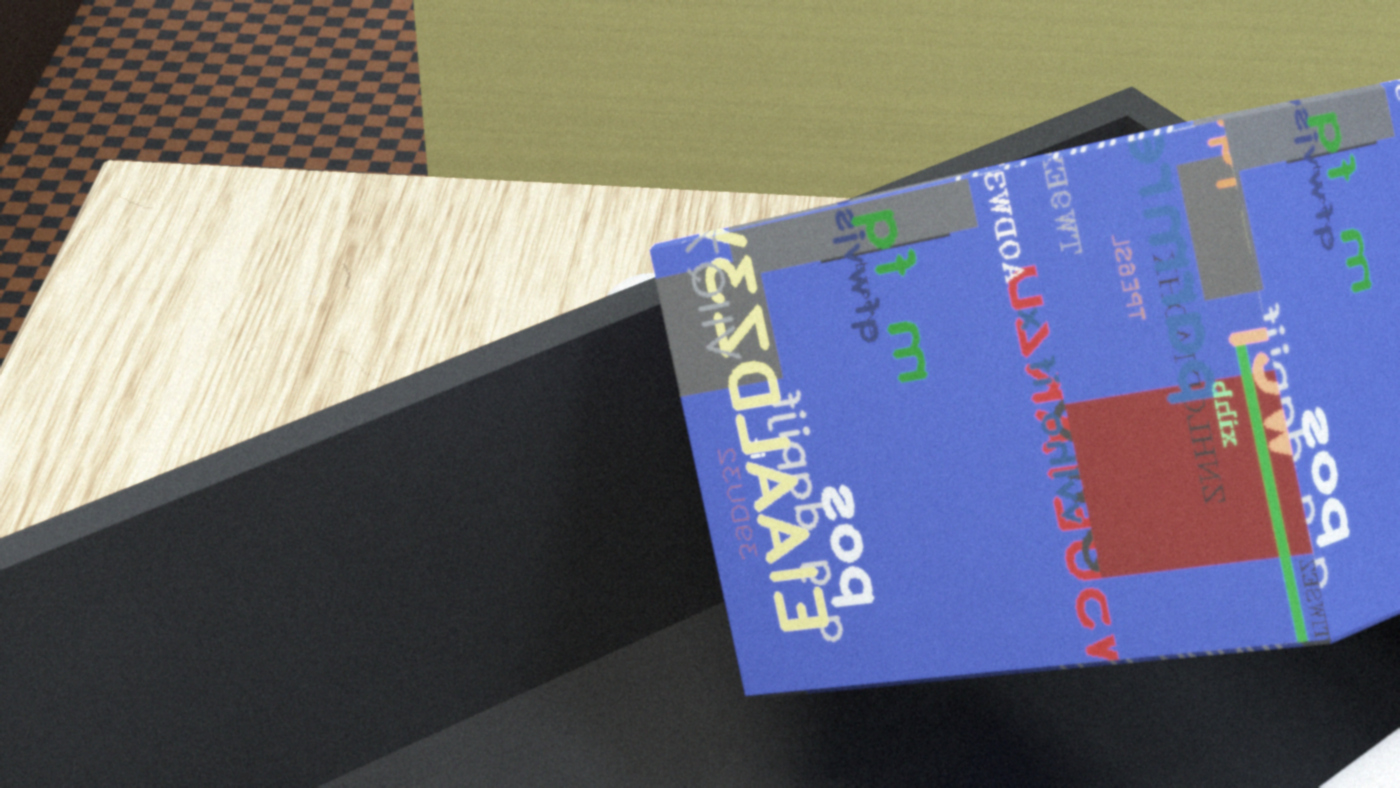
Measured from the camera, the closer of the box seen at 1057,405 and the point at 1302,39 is the box seen at 1057,405.
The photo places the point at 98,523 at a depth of 51.7 cm.
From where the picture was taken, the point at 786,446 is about 52.4 cm away.
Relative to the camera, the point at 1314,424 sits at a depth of 46.7 cm.
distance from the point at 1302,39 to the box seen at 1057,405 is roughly 62.6 cm
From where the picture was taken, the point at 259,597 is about 54.3 cm away.
